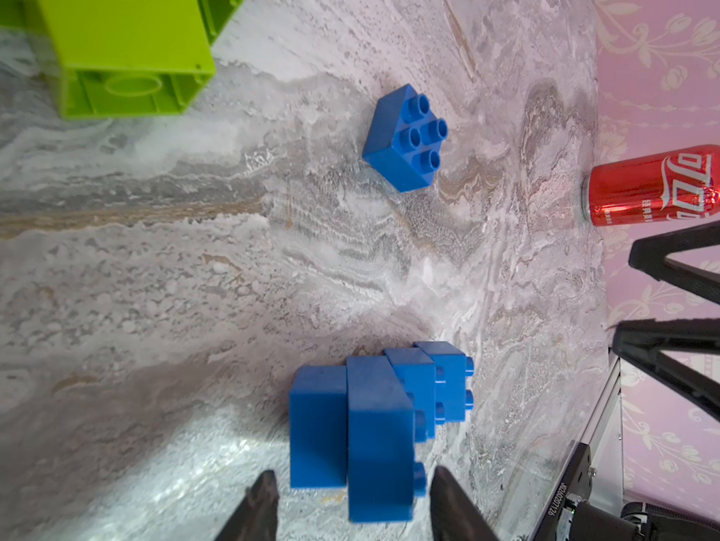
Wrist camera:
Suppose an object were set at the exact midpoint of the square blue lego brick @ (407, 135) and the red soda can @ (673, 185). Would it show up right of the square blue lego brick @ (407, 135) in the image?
yes
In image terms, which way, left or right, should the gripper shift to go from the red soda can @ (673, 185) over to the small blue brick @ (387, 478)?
left
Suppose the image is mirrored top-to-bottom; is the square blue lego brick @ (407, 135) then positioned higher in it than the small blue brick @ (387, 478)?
no
